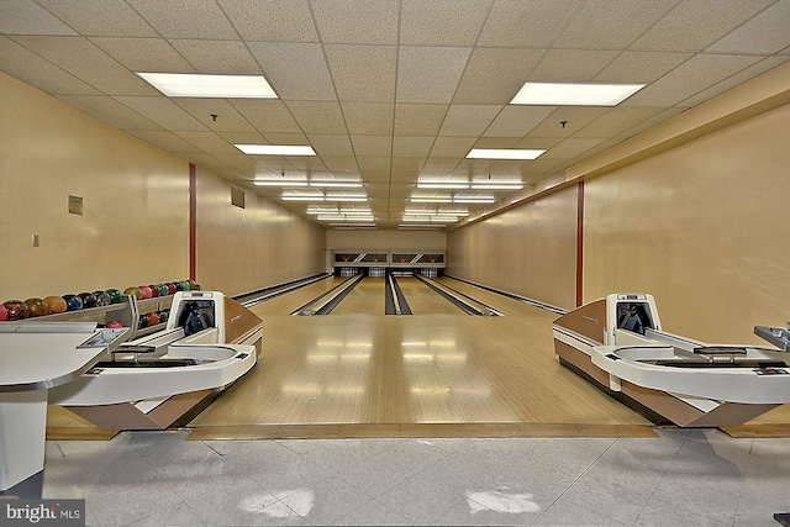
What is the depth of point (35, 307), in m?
3.105
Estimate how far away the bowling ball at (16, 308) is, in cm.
292.2
